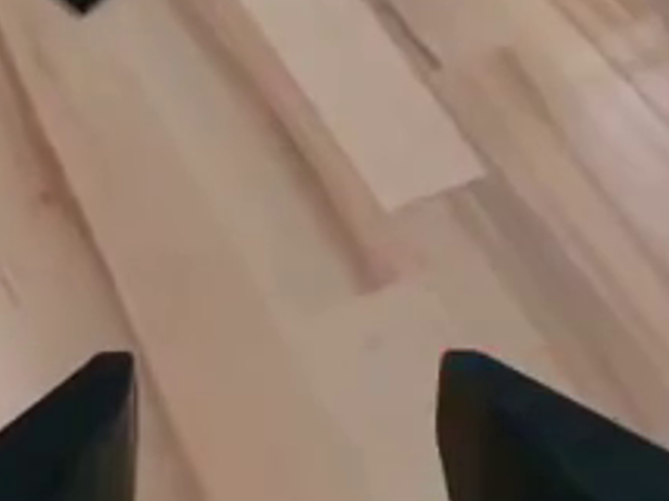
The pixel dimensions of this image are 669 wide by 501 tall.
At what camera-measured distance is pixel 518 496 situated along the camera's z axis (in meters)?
0.09

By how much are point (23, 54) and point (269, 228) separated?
0.398 feet

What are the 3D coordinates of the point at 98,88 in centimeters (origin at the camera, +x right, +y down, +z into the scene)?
(-8.7, -5.9, 36.0)

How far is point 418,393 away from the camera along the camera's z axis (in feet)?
0.99

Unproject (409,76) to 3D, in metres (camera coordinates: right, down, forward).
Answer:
(0.027, -0.065, 0.380)

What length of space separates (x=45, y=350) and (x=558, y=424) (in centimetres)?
23.2

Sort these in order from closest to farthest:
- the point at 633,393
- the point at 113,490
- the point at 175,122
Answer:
1. the point at 113,490
2. the point at 633,393
3. the point at 175,122

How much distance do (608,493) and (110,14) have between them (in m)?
0.34

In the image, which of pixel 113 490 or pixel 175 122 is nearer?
pixel 113 490

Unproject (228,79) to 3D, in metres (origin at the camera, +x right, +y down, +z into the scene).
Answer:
(-0.040, -0.063, 0.370)

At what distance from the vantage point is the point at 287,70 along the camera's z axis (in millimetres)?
375

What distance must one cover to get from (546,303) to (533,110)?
0.08 metres

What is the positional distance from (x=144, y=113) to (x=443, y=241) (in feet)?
0.37

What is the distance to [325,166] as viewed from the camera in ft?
1.15

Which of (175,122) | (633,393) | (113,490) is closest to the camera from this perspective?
(113,490)

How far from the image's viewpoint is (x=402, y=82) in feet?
1.24

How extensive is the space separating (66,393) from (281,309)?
8.75 inches

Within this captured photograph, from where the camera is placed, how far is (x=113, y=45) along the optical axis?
0.37 m

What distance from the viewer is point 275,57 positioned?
1.242ft

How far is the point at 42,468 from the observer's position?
0.07 metres

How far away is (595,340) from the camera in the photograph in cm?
32.1
